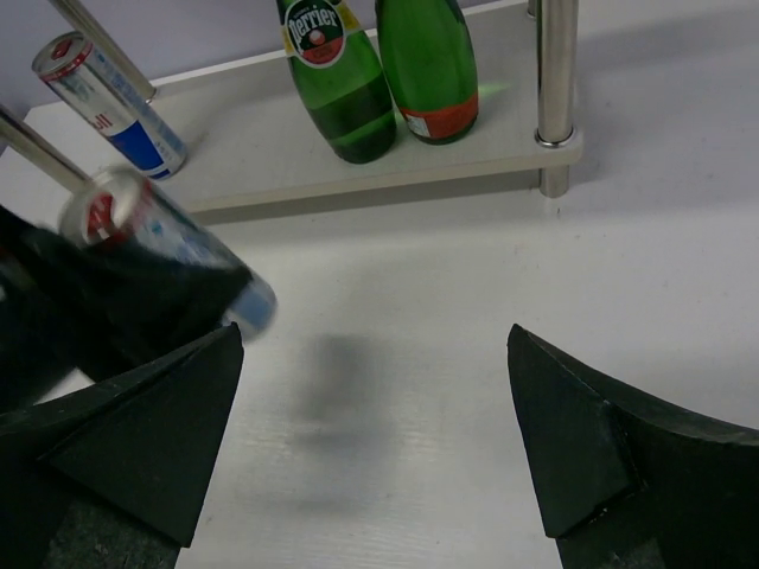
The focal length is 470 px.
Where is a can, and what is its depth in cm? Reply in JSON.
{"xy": [69, 64], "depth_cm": 37.2}
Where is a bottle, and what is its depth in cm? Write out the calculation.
Pixel: (336, 68)
Opposite edges: (298, 89), (379, 62)
Size in the image = sqrt((379 - 298)**2 + (89 - 62)**2) = 85 px
Physical size ~ 6.3 cm
Distance = focal length * physical size / size in the image = 470 * 6.3 / 85 = 34.8 cm
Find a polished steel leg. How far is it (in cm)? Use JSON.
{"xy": [557, 32], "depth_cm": 27.9}
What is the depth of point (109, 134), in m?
0.423
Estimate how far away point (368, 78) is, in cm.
34.2
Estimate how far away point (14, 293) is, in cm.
18.8
